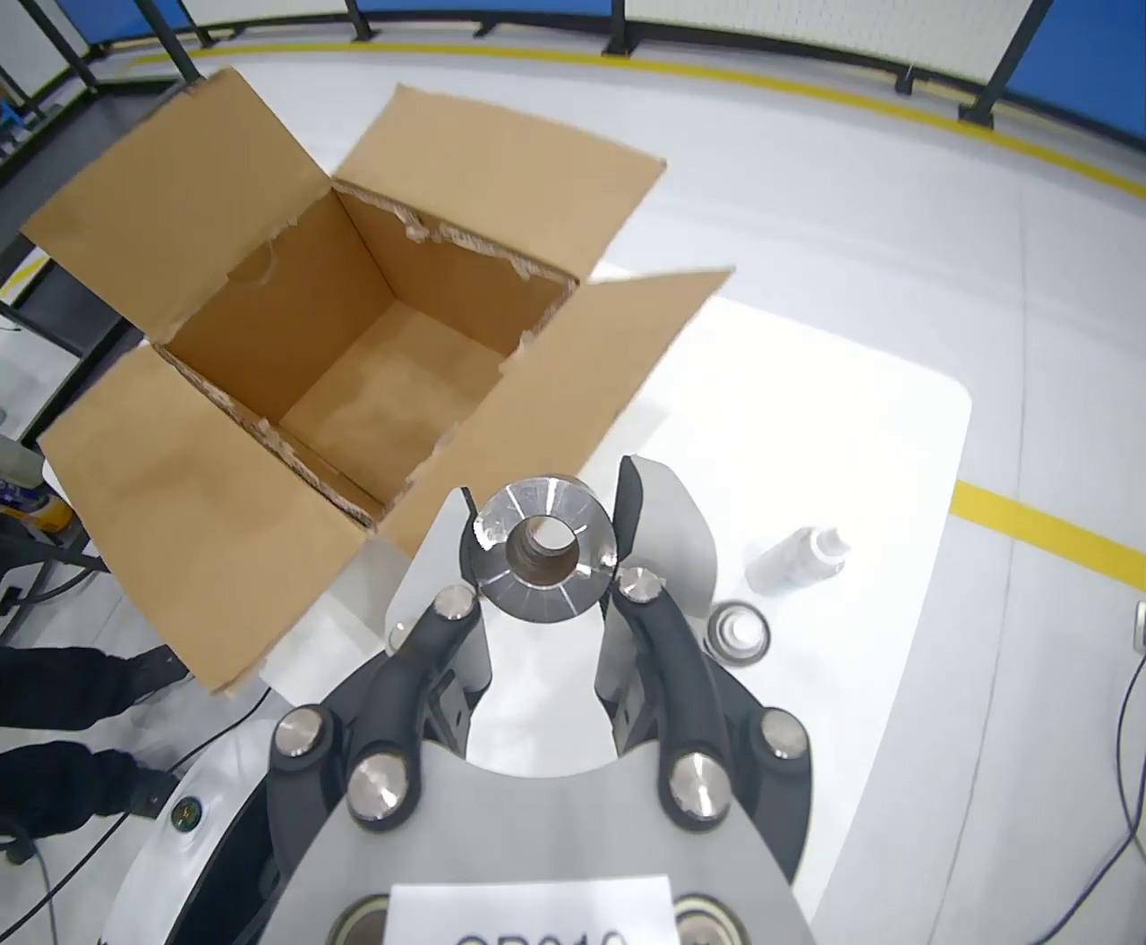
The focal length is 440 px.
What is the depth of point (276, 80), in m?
2.150
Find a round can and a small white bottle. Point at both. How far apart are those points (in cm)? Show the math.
Round can: at (739, 629), depth ≈ 26.7 cm
Small white bottle: at (798, 559), depth ≈ 29.2 cm
Difference across the image ≈ 6.3 cm
Depth difference = 29.2 - 26.7 = 2.5 cm
Distance = sqrt(difference across the image^2 + depth difference^2) = sqrt(6.3^2 + 2.5^2) = 6.8 cm
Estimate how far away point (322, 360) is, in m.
0.509
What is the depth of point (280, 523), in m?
0.266
